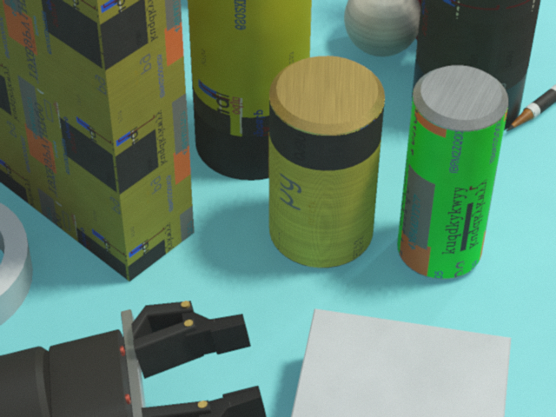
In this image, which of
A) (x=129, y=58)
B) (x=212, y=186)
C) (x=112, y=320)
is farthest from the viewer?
(x=212, y=186)

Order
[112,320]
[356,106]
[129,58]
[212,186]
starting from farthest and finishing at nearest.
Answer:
[212,186] → [112,320] → [356,106] → [129,58]

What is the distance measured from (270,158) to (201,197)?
0.309 ft

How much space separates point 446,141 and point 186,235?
193 millimetres

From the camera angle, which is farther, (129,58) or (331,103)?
(331,103)

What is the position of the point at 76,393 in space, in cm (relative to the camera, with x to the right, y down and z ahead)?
(-9.8, 9.0, 66.1)

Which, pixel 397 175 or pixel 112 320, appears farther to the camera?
pixel 397 175

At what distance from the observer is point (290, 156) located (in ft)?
2.54

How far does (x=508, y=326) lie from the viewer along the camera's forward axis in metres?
0.81

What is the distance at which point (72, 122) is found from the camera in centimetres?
76.5

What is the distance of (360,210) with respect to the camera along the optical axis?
808 mm

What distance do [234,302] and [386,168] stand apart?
151 millimetres

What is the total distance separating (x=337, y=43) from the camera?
3.236ft

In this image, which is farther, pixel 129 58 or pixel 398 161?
pixel 398 161

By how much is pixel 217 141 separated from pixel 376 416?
0.24 meters

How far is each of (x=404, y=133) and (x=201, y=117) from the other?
145 millimetres

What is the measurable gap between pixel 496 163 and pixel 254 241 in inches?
6.59

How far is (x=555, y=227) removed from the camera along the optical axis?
2.836ft

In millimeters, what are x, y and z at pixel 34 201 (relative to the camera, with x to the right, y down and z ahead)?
(-156, -5, 865)

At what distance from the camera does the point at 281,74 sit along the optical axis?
2.556 feet

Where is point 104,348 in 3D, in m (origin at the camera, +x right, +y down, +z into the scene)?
(-0.087, 0.071, 0.682)

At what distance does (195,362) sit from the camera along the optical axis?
0.79m

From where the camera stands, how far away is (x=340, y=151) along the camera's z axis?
0.76 meters
